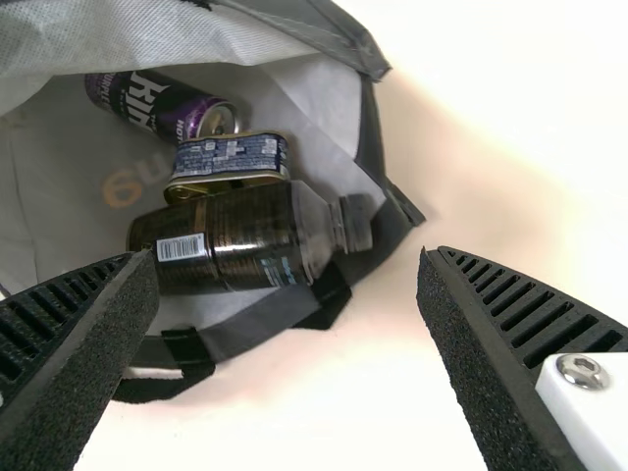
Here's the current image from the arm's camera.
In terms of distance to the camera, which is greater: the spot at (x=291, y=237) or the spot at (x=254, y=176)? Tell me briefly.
the spot at (x=254, y=176)
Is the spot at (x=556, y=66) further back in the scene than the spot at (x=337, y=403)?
yes
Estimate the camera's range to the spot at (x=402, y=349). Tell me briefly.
Approximately 266 mm.
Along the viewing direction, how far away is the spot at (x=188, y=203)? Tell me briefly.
The depth is 265 mm.
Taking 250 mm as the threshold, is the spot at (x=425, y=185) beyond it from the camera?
yes
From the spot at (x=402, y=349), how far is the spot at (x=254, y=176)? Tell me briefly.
That's roughly 162 mm.
